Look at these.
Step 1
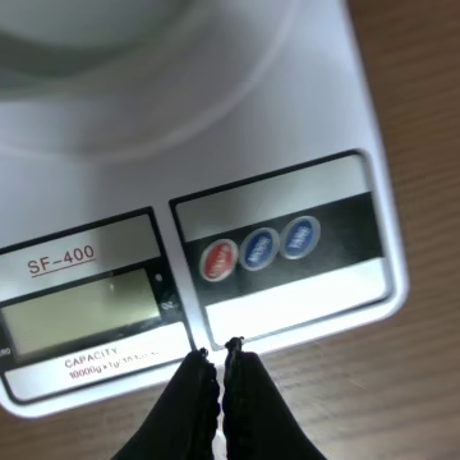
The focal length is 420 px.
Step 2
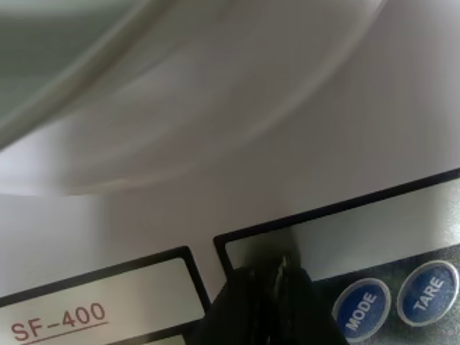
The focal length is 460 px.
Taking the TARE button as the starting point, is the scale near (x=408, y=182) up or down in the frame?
Up
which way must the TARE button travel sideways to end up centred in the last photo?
Left
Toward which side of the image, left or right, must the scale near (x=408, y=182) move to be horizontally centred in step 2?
Left
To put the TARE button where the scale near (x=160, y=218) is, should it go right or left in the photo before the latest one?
Left
